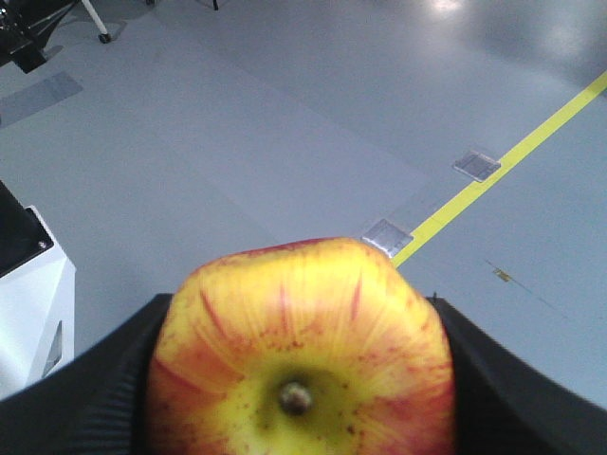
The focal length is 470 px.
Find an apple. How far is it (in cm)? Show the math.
Position in the image: (298, 348)
Endpoints: (156, 346), (448, 346)
Size in pixels = 448 - 156 = 292 px
True size: about 5.9 cm
Distance from the camera = focal length * true size / size in pixels = 470 * 5.9 / 292 = 9.5 cm
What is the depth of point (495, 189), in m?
1.543
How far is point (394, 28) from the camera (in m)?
2.335
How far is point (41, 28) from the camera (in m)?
0.429
